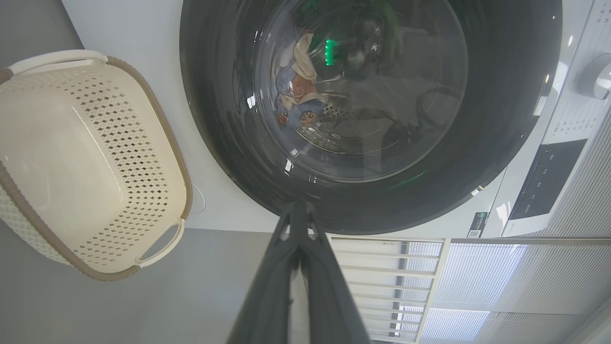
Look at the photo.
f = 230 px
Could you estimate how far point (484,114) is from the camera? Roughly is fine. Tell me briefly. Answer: I'd estimate 282 mm.
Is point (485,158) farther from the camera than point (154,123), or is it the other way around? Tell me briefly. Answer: Point (154,123) is deeper.
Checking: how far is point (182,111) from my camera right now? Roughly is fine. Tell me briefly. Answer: 393 mm from the camera.
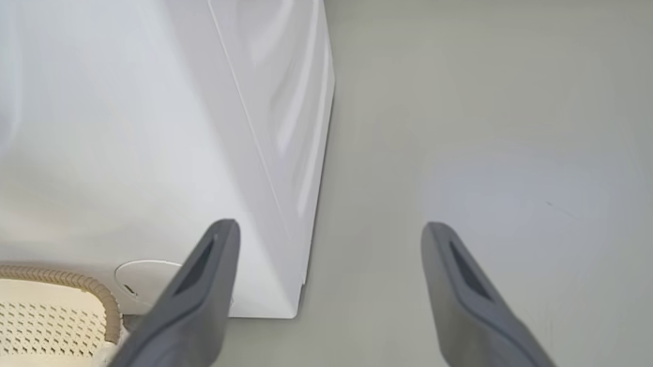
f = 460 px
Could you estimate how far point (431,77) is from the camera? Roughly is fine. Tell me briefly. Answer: I'd estimate 666 mm.
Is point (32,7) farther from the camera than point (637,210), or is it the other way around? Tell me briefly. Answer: Point (637,210) is deeper.
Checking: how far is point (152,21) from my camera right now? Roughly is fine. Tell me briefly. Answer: 210 mm from the camera.
